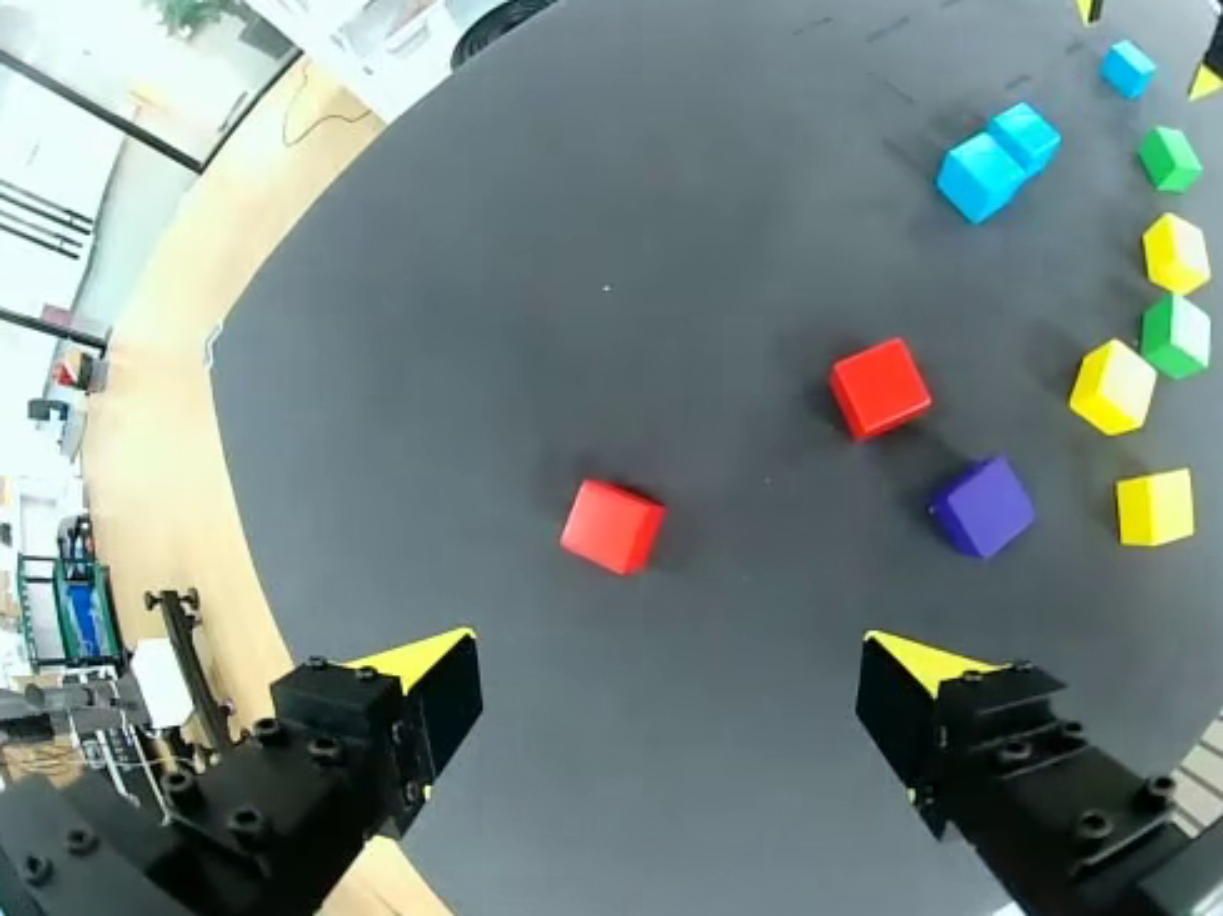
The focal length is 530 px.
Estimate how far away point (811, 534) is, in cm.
21.9
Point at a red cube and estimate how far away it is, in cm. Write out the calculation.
Pixel: (608, 524)
Edges: (598, 567), (626, 492)
Span in the image = sqrt((626 - 598)^2 + (567 - 492)^2) = 80 px
Physical span ≈ 3.3 cm
Depth = focal length * physical span / span in the image = 530 * 3.3 / 80 = 21.9 cm
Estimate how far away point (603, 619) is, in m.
0.235
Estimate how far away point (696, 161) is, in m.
0.255
